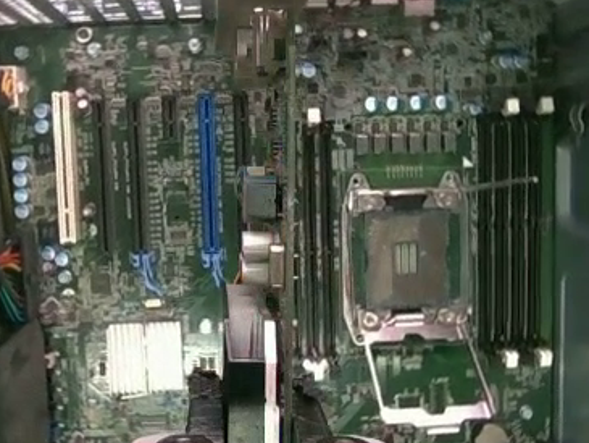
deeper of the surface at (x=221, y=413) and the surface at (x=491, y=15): the surface at (x=491, y=15)
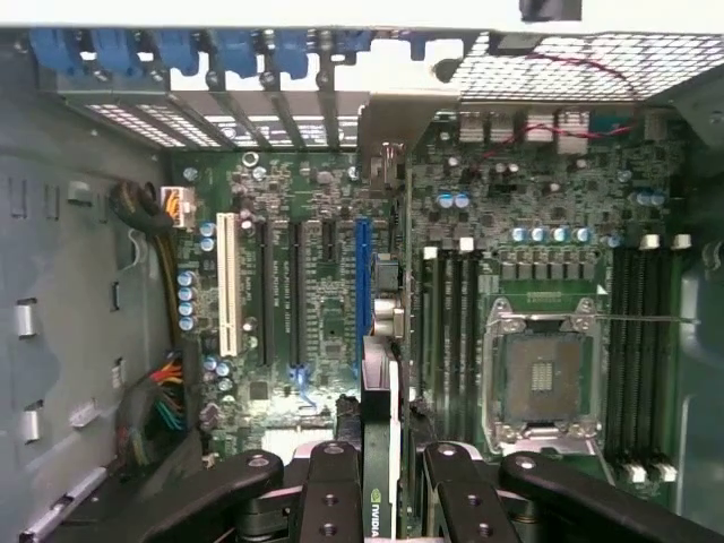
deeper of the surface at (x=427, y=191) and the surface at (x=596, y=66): the surface at (x=427, y=191)
